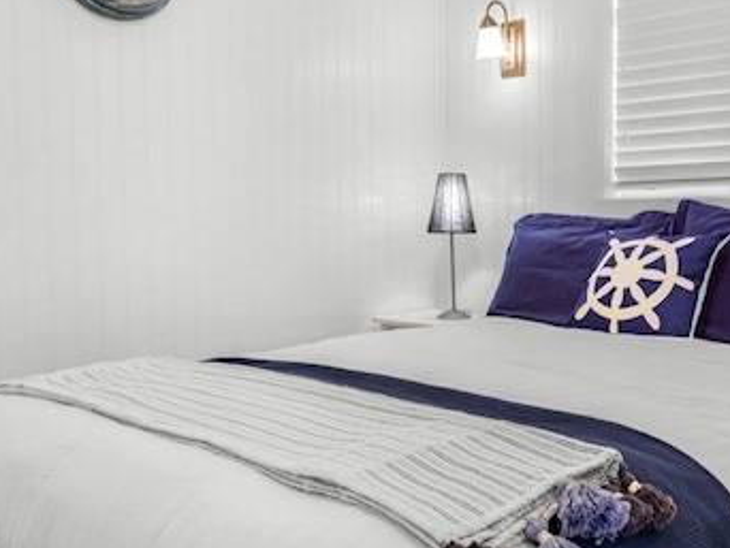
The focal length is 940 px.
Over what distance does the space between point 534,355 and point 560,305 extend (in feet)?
1.74

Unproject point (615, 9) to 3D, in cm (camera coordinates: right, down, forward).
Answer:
(91, -97, 335)

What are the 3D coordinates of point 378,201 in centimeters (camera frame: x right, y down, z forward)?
(6, -30, 386)

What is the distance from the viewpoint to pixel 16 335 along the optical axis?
9.63 feet

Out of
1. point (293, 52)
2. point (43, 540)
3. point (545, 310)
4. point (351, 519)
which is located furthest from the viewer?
point (293, 52)

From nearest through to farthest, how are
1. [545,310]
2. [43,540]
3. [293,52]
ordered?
[43,540] < [545,310] < [293,52]

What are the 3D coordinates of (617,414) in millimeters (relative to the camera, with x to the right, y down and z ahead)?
(470, 261, 1725)

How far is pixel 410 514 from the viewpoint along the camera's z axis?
1.20m

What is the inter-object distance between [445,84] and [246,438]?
2749mm

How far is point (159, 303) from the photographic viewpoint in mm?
3243

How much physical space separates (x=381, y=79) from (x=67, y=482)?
2.55 metres

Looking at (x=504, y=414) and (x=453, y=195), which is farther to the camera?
(x=453, y=195)

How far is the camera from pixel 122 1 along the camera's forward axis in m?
3.07

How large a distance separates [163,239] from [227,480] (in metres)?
1.93

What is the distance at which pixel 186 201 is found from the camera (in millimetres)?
3298

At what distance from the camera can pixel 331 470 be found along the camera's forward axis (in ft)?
4.40

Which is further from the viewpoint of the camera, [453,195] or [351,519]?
[453,195]

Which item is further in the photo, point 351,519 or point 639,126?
point 639,126

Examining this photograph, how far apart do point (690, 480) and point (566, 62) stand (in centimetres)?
238

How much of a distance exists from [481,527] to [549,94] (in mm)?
2680

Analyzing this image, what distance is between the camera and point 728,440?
1604 millimetres

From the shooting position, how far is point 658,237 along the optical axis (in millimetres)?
2681

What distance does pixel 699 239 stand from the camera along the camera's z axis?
100 inches
